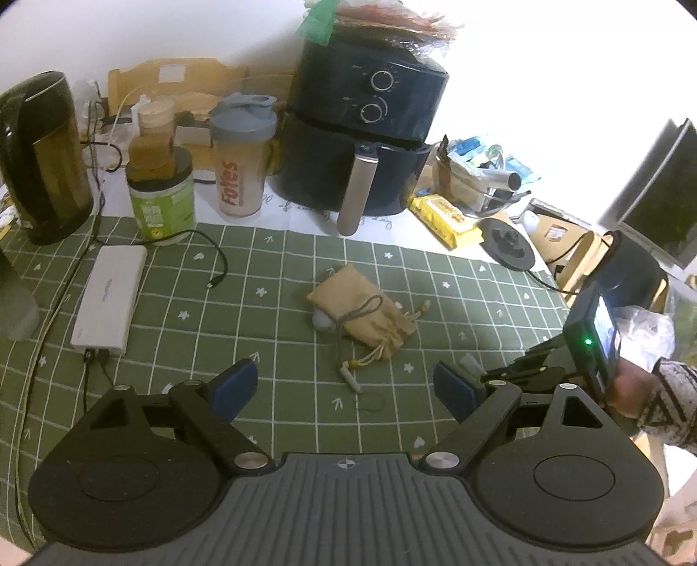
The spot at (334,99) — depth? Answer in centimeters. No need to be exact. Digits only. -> 42
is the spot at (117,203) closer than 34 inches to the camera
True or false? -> true
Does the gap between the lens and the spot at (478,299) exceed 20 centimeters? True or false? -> true
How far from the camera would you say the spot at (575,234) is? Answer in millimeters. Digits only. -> 1043
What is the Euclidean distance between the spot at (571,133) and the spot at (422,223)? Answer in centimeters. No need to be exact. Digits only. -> 69
